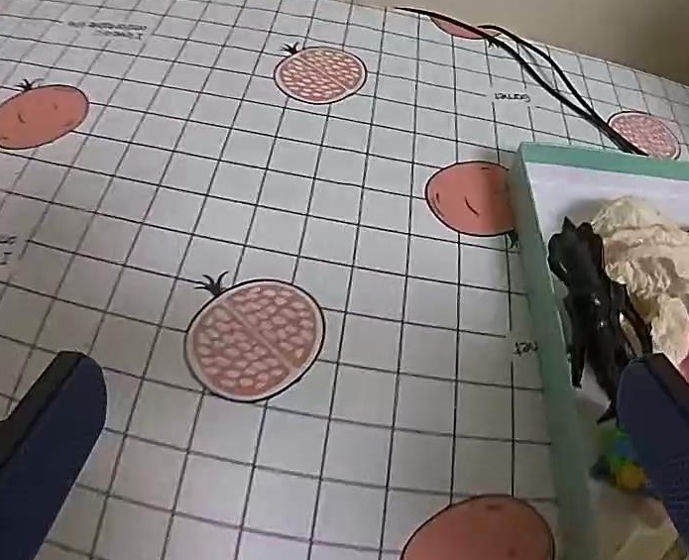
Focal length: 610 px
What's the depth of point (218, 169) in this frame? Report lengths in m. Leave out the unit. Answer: 0.353
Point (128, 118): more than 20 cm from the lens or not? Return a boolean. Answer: True
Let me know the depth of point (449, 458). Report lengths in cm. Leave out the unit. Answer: 27.3
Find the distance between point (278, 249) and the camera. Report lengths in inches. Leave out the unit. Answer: 12.9
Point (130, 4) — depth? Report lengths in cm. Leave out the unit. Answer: 44.0
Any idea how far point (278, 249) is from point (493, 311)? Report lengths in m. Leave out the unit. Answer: 0.120
